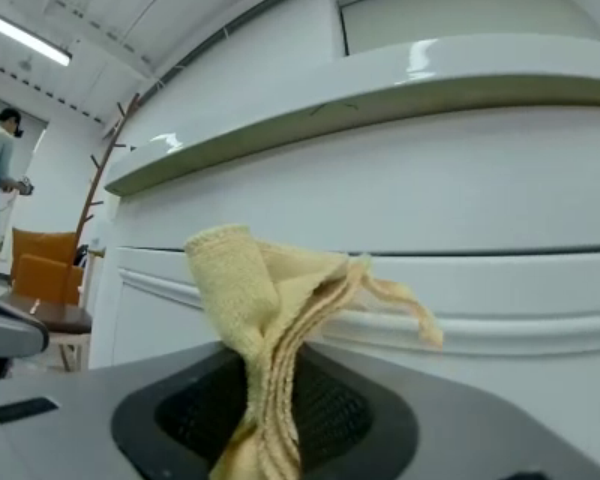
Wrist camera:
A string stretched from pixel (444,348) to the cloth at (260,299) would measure 100 millimetres.
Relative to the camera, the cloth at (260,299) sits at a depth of 91 millimetres.
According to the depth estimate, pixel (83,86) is 1950 millimetres from the camera.
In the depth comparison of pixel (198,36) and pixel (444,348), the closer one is pixel (444,348).
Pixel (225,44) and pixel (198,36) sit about 406 millimetres from each other.
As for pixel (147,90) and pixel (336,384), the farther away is pixel (147,90).
